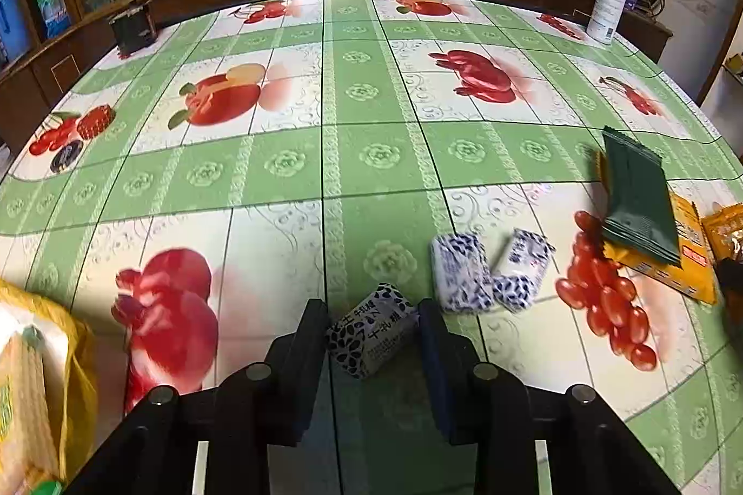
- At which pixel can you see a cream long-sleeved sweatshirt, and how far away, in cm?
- I don't see the cream long-sleeved sweatshirt anywhere in the frame.
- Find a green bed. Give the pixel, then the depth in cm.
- The camera can't see the green bed from here.
